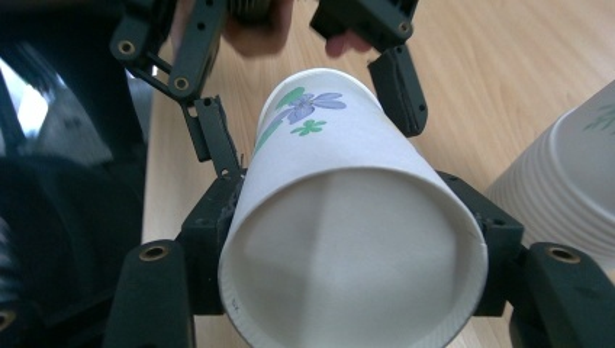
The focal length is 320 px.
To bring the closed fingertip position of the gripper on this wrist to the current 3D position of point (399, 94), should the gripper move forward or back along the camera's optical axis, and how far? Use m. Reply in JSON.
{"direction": "forward", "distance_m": 0.033}

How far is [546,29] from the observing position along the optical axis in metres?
0.348

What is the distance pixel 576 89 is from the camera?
0.300m

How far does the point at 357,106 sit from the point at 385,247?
0.147ft

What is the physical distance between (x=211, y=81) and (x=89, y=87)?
0.672 ft

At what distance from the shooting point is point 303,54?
33.4 centimetres

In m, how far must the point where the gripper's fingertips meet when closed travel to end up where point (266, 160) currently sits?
0.040

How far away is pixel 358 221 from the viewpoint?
0.067 metres

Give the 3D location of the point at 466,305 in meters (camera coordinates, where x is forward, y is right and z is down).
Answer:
(0.071, 0.036, 0.030)

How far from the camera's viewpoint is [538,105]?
0.954 feet

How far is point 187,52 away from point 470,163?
9.06 inches

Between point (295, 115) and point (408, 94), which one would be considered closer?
point (295, 115)

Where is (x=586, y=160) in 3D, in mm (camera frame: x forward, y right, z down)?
(129, 115, -5)

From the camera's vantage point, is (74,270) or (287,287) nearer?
(287,287)

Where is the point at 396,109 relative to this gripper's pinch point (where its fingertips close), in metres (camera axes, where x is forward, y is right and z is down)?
(0.037, 0.034, -0.037)

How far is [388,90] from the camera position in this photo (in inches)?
5.95

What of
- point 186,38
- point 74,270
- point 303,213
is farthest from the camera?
point 74,270

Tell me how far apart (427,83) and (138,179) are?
0.326m

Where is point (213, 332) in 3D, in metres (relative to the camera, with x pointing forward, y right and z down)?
(0.198, -0.059, 0.101)

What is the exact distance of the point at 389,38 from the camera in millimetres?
144

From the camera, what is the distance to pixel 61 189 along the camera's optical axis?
0.297 metres

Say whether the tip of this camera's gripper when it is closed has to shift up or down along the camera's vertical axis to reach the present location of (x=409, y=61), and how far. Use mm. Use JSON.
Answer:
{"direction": "up", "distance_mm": 58}

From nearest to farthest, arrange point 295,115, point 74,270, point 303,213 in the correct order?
point 303,213 < point 295,115 < point 74,270

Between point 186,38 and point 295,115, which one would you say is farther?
point 186,38

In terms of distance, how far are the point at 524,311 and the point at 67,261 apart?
31.2 cm

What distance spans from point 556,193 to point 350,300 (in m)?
0.127

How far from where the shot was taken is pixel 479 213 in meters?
0.075
